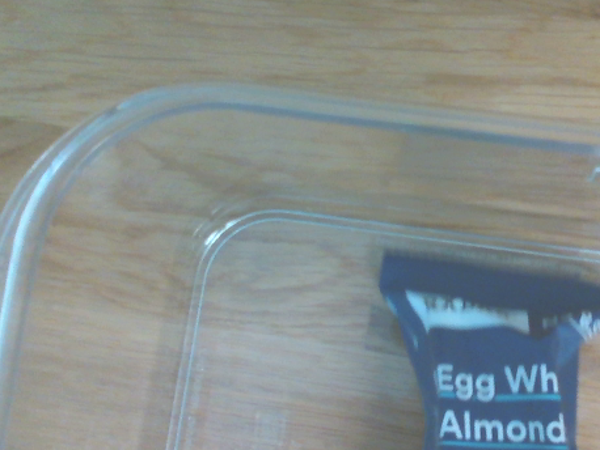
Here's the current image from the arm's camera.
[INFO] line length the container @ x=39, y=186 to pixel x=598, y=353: 16 centimetres
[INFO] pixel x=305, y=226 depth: 24 centimetres
